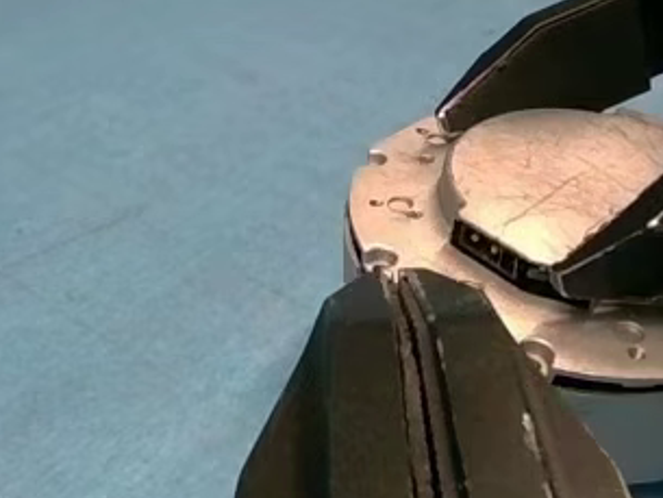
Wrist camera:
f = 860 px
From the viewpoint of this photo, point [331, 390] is 7.4 centimeters away.
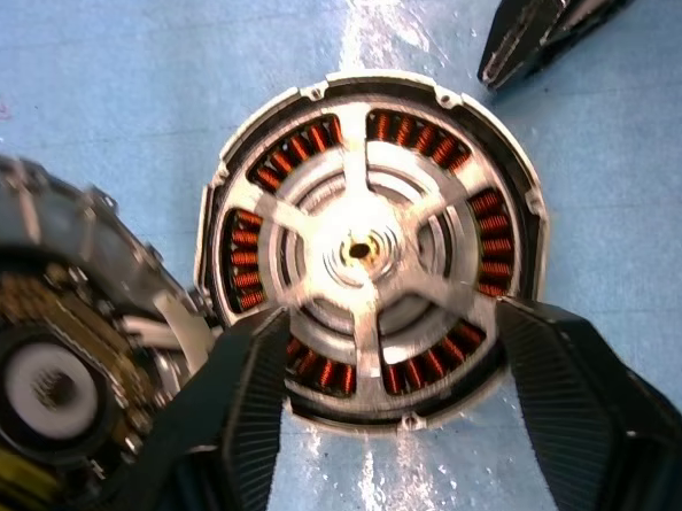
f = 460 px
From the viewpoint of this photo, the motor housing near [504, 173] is 10.7 centimeters away.
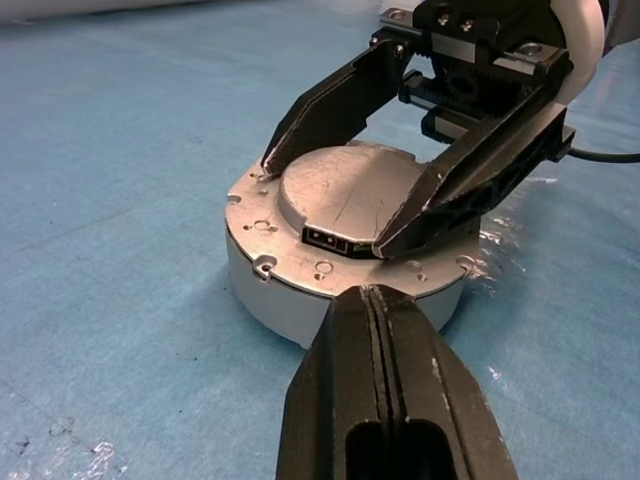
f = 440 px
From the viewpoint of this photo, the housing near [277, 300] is 12.9 centimeters away.
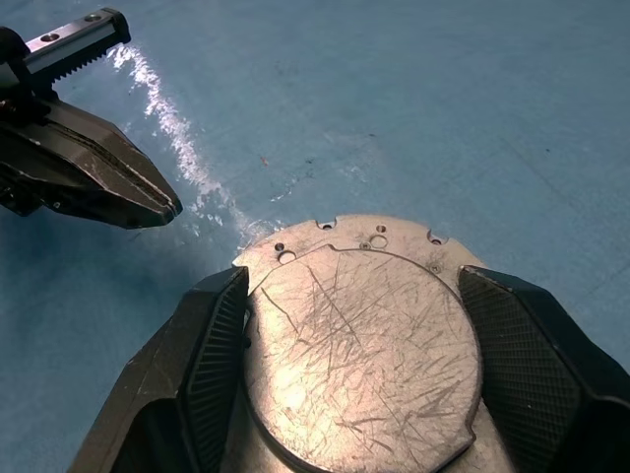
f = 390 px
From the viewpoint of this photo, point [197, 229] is 18.5 centimeters away.
